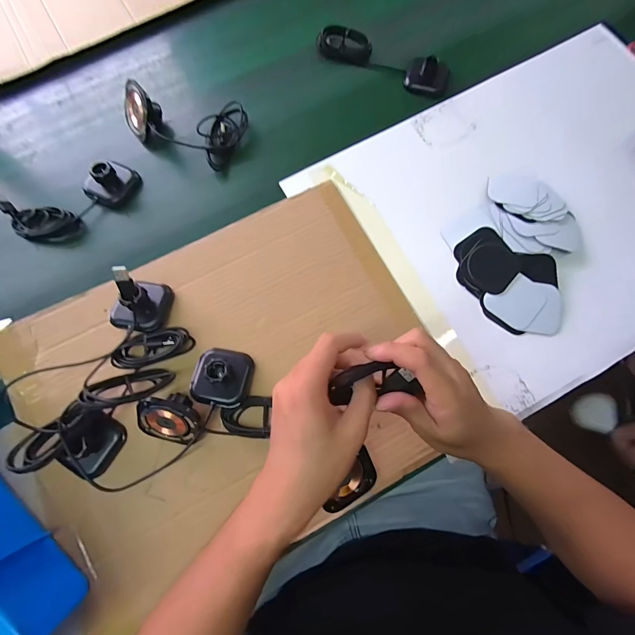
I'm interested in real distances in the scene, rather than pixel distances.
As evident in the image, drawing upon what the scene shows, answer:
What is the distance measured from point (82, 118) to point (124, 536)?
535 millimetres

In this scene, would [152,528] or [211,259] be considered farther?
[211,259]

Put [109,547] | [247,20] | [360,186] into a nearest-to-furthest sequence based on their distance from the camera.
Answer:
[109,547]
[360,186]
[247,20]

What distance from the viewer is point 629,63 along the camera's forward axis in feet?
1.496

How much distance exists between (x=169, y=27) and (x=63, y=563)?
0.690 metres

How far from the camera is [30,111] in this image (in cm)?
46.5

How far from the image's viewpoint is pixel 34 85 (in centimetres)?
47.4

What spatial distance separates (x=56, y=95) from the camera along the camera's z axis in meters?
0.470

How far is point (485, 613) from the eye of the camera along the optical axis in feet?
1.162

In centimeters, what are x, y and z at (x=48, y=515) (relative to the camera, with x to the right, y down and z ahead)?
(-27.1, 19.9, 33.0)

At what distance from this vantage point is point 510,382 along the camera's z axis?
0.355m

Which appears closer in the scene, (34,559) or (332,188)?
(34,559)

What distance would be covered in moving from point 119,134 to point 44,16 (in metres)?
0.242

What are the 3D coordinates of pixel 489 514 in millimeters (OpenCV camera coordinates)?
(250, 287, 477)

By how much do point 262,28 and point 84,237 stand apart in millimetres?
418

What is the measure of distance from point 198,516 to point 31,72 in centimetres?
64.1

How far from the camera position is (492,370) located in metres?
0.359

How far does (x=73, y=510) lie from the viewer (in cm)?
33.3

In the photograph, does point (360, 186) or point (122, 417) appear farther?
point (360, 186)

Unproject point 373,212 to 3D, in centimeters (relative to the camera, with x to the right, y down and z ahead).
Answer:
(6.8, -12.8, 39.8)

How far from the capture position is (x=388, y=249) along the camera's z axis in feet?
1.288

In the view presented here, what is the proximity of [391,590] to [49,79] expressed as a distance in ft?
2.809

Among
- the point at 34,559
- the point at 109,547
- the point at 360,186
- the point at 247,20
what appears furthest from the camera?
the point at 247,20
